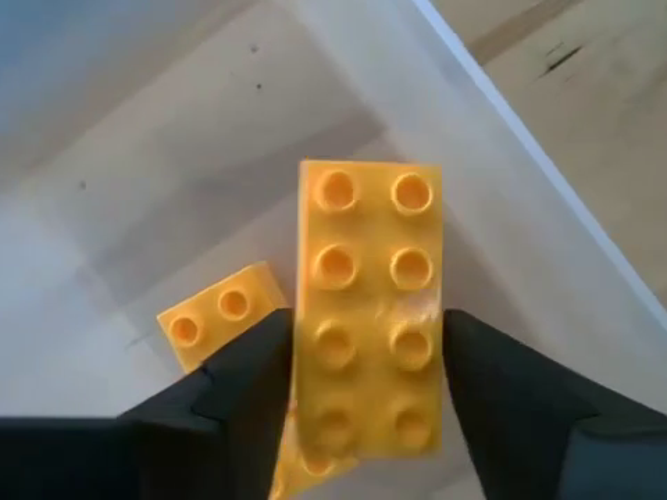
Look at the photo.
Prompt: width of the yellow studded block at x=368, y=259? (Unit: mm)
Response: About 31mm.

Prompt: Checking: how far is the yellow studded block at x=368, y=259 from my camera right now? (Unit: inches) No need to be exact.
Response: About 4in.

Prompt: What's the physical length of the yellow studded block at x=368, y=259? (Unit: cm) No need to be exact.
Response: About 6cm.

